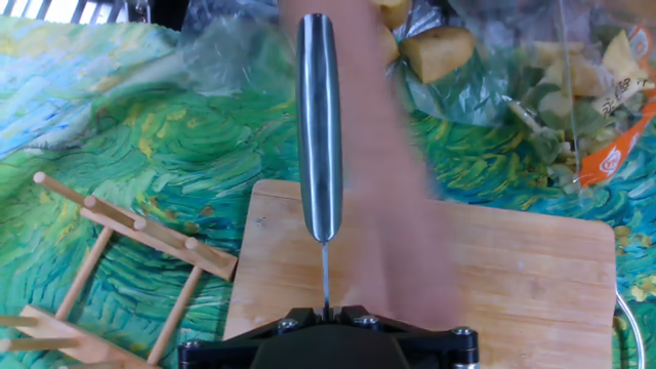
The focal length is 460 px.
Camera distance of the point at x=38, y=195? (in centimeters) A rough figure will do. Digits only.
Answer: 46
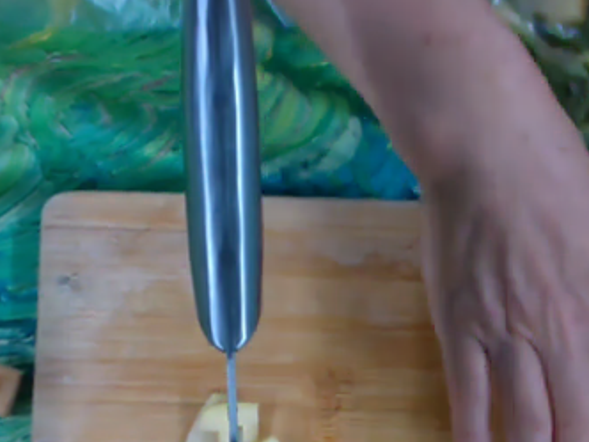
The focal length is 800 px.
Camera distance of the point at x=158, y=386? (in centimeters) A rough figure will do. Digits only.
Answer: 37
